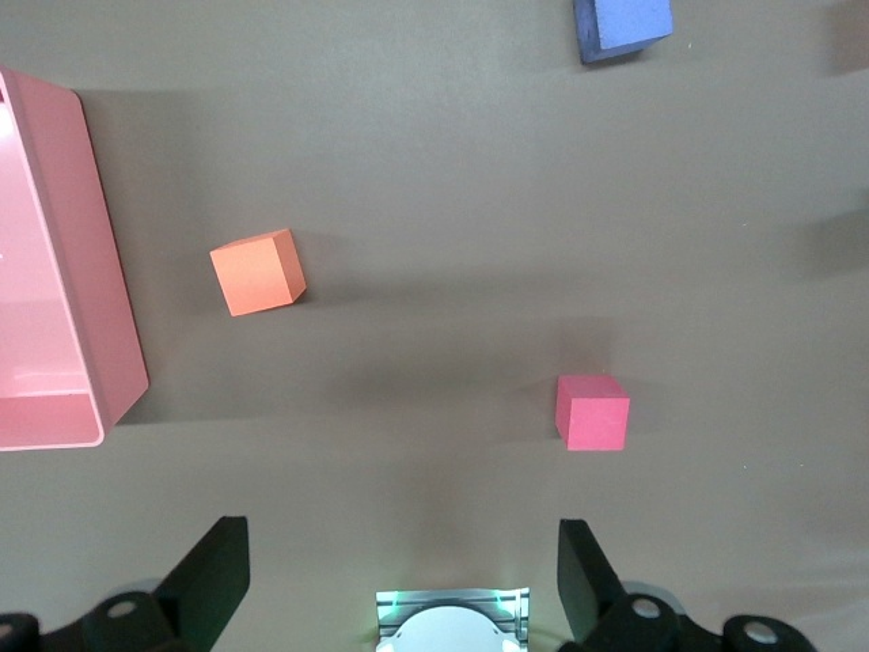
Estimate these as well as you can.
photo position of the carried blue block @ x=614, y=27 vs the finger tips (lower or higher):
higher
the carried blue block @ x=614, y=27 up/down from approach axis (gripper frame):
up: 0.28 metres
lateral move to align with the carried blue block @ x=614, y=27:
right: 0.15 metres
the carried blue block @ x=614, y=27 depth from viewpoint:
0.42 metres
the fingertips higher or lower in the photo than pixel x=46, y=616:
higher
